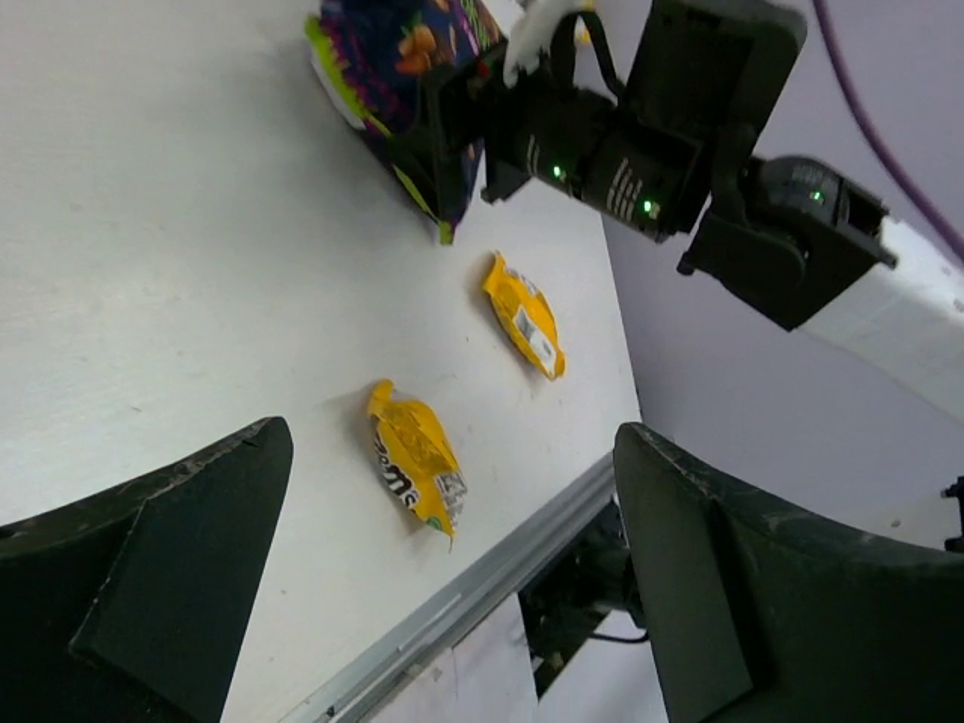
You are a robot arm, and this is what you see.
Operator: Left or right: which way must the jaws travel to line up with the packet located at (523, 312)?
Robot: right
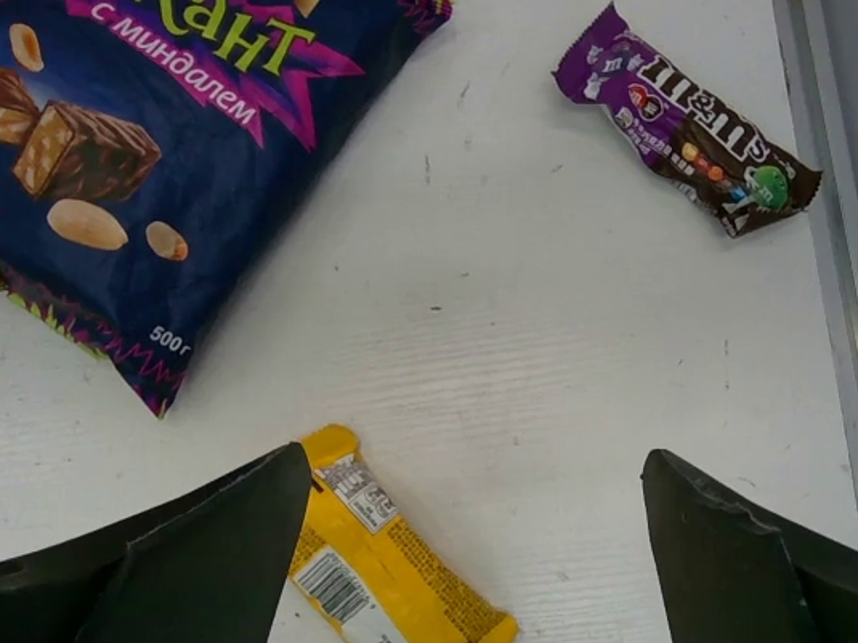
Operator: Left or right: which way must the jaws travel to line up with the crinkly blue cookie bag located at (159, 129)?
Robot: left
